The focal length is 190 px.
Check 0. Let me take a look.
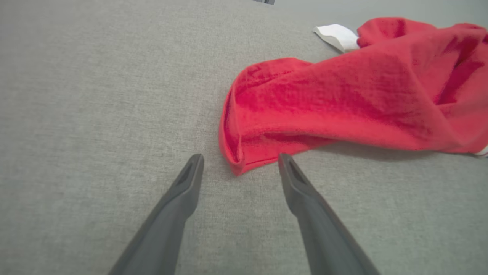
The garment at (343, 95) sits 13 cm from the camera.
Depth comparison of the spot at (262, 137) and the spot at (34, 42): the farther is the spot at (34, 42).
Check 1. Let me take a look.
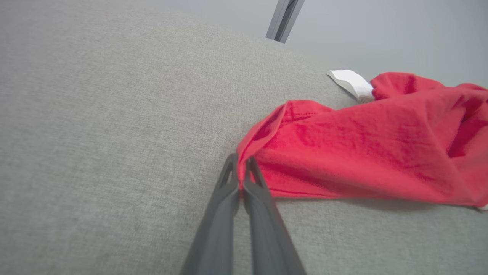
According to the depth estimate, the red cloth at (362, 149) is 13 cm from the camera.
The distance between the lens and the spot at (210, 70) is 19 cm.
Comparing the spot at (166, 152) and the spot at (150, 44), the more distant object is the spot at (150, 44).
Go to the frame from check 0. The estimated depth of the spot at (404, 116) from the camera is 13 cm.
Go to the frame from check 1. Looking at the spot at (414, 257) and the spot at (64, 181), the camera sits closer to the spot at (64, 181).
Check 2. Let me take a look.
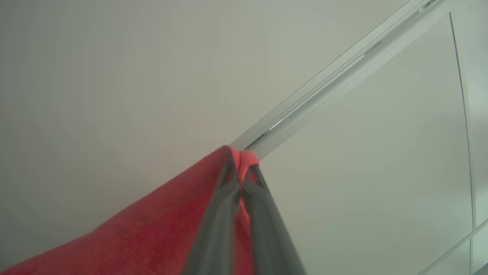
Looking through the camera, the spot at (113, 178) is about 32 cm away.
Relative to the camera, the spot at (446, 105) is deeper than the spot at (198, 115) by 11 cm.
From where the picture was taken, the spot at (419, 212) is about 54 cm away.
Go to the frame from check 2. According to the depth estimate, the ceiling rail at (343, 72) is 33 cm from the camera.
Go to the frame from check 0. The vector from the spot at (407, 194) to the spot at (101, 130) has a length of 22 cm.
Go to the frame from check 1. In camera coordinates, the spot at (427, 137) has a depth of 12 cm.
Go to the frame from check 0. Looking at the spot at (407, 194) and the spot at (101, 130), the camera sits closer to the spot at (101, 130).
